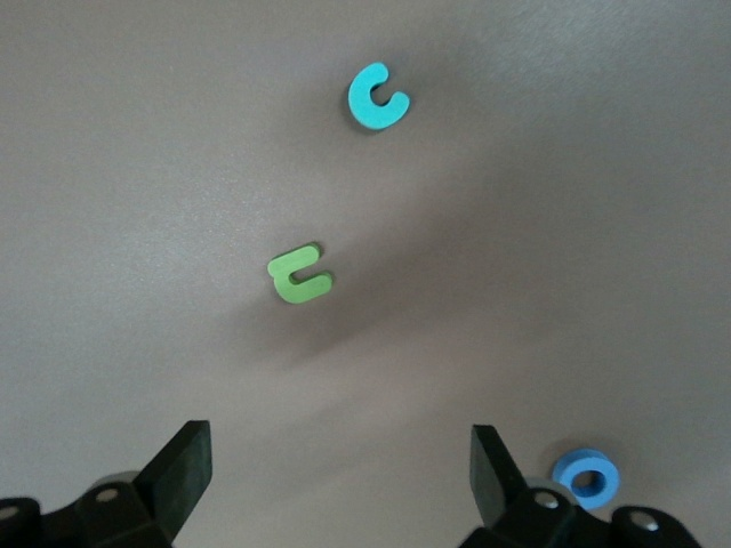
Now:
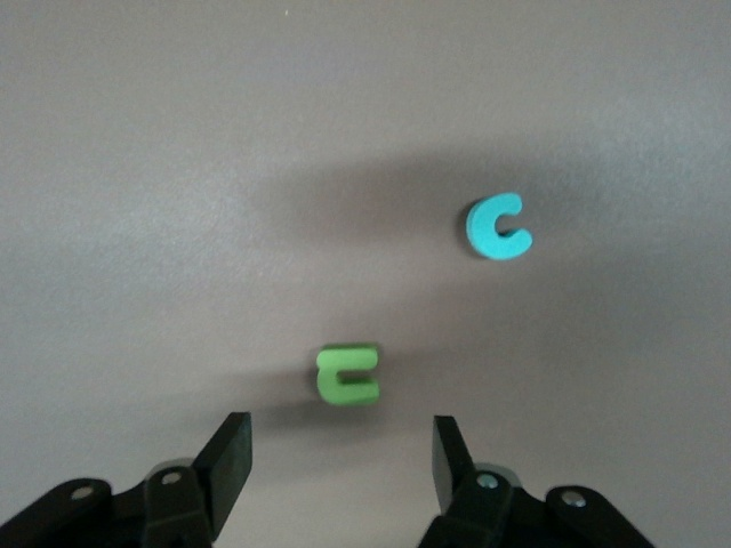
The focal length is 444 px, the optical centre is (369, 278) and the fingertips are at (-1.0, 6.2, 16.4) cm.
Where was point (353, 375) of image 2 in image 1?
[303, 272]
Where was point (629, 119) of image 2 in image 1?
out of view
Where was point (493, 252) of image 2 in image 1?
[380, 122]
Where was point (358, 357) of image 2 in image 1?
[301, 256]
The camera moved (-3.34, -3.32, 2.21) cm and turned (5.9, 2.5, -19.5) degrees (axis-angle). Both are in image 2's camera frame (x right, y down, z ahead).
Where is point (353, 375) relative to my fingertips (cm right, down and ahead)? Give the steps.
In image 1: (303, 272)
Lens distortion: small
Without the rotation = (303, 272) rotated by (-5.9, -2.5, 19.5) degrees = (281, 292)
Parallax in y = 292 − 375 = -83 px
Pixels from centre = 292 − 278 = 14 px
Depth = (focal length × move down − pixels from centre × move ahead) / parallax = (444 × (-3.32) − 14 × 2.21) / (-83) = (-1474.08 − 30.94) / (-83) = -1505.02 / (-83) = 18.1 cm
Right of the camera = (x − centre x) × depth / focal length = (353 − 369) × 18.1 / 444 = -0.7 cm
Down from the camera = (y − centre y) × depth / focal length = (375 − 278) × 18.1 / 444 = 4.0 cm
Offset = (right, down, depth) − fingertips = (-0.7, 4.0, 18.1) − (-1.0, 6.2, 16.4) = (0.3, -2.2, 1.7) cm
Would the fingertips close on that exact spot? no
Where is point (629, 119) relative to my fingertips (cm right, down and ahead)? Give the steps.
In image 1: out of view, so can't triangulate
Depth by eye ≈ 17.2 cm
Right of the camera ≈ 10.2 cm
Down from the camera ≈ -6.3 cm
Offset = (right, down, depth) − fingertips = (10.2, -6.3, 17.2) − (-1.0, 6.2, 16.4) = (11.2, -12.5, 0.8) cm
Would the fingertips close on that exact spot? no
